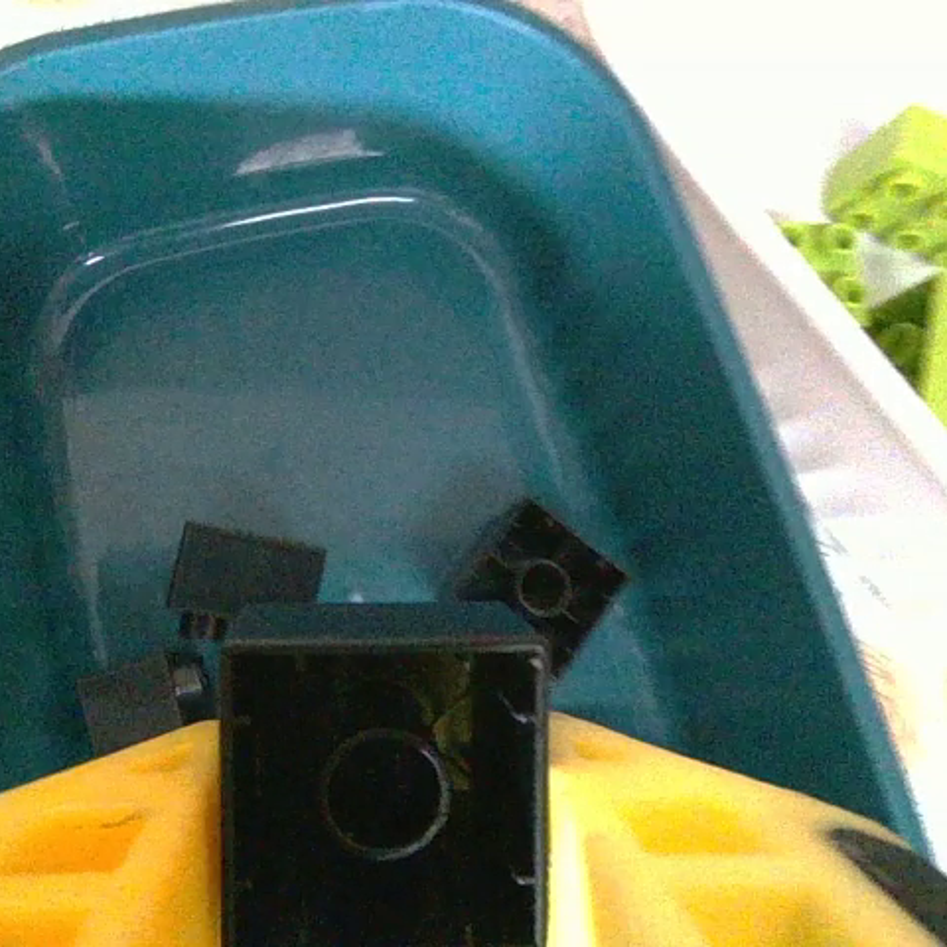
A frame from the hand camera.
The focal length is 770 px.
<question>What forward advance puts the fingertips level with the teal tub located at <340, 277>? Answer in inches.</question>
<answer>5.9</answer>
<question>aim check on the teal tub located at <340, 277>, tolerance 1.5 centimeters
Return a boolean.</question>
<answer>False</answer>
